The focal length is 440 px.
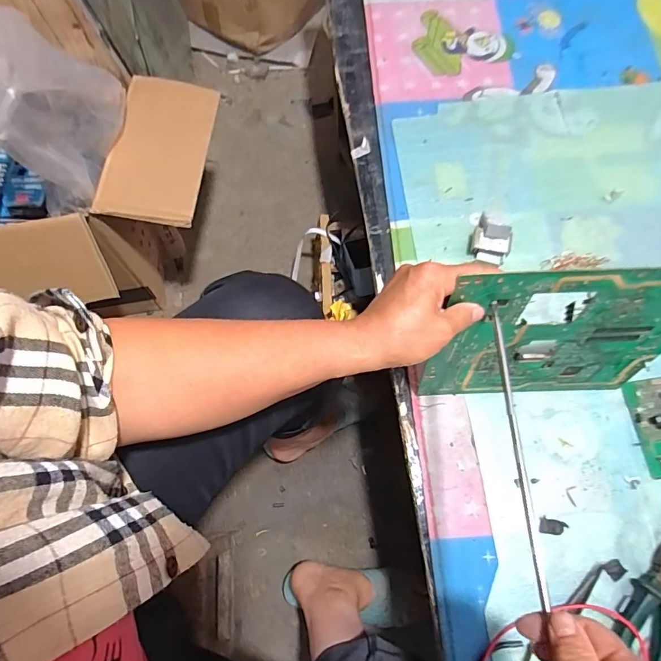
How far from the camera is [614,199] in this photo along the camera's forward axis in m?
0.620

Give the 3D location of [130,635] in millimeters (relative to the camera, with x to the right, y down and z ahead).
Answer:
(-112, 171, 226)

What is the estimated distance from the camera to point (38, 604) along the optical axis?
0.184m

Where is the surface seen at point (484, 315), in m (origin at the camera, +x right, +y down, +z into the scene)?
(0.137, -0.010, 0.391)

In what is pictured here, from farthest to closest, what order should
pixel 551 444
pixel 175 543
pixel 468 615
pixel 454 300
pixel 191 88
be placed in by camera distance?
pixel 191 88, pixel 551 444, pixel 468 615, pixel 454 300, pixel 175 543

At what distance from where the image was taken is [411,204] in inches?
24.90

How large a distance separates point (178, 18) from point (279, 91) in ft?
0.889

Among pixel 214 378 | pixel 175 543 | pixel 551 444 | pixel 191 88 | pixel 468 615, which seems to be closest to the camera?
pixel 175 543

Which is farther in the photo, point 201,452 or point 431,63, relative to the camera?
point 431,63

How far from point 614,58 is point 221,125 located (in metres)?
0.774

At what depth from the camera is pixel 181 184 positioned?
25.34 inches

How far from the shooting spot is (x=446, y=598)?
1.434 ft

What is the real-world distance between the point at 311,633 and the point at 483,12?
0.967 m

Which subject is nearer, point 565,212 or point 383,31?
point 565,212

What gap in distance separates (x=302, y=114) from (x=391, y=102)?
1.487ft

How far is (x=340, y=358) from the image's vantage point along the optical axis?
1.079ft

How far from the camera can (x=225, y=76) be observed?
3.752ft

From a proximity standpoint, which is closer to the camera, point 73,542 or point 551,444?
point 73,542

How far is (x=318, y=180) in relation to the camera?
0.997m

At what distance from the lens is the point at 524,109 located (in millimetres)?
685

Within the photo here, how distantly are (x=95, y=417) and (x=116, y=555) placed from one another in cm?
9.7

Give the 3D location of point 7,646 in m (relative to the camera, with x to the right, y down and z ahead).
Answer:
(-0.135, 0.132, 0.169)

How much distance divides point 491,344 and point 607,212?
32.9 centimetres
